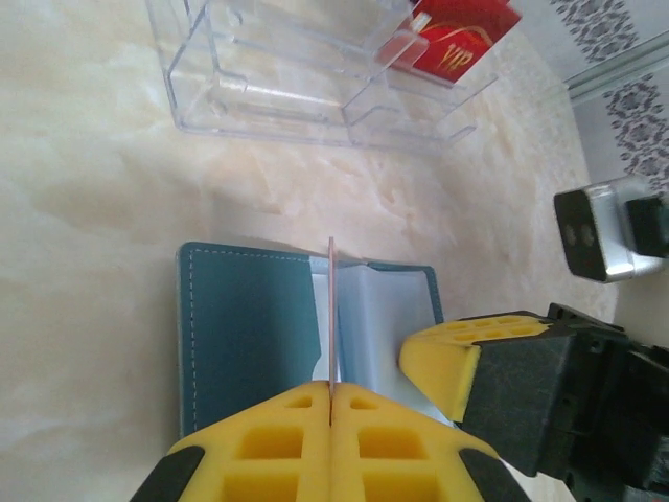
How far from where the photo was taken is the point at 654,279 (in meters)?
0.168

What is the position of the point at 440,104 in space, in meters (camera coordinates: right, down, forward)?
(0.087, -0.115, 0.314)

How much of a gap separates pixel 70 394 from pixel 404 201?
192mm

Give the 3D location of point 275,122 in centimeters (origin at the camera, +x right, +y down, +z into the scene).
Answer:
(-2.4, -6.0, 18.6)

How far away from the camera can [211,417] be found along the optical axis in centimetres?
12.3

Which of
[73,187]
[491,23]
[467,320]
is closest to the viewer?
[73,187]

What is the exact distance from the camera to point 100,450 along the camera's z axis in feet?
0.364

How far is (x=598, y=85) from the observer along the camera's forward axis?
2.316ft

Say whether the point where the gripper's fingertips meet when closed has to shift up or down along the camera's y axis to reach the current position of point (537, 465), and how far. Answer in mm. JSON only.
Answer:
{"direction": "down", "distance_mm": 49}

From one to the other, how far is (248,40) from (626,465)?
226 mm

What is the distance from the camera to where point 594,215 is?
162mm

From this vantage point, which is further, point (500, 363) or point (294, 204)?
point (294, 204)

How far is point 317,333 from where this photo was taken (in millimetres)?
164

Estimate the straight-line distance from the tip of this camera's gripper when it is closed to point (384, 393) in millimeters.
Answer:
92

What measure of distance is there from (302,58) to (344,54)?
3.8 centimetres

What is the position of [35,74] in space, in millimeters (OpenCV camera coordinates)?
(-87, -54, 121)

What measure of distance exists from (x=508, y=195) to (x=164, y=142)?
0.317 m

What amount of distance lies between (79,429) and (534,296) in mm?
353

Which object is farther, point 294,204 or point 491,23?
point 491,23

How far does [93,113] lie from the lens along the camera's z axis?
13.1cm

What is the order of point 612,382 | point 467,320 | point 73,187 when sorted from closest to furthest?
point 73,187, point 612,382, point 467,320

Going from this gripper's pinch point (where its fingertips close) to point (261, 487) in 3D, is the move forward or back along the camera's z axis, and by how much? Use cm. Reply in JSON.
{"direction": "back", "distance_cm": 3.5}

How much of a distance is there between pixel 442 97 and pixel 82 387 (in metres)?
0.303

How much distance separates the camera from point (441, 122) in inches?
12.10

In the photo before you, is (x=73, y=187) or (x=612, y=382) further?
(x=612, y=382)

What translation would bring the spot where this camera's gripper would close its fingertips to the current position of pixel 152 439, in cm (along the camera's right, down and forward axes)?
(-5.3, 2.0, 2.7)

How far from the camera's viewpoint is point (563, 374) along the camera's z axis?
157 mm
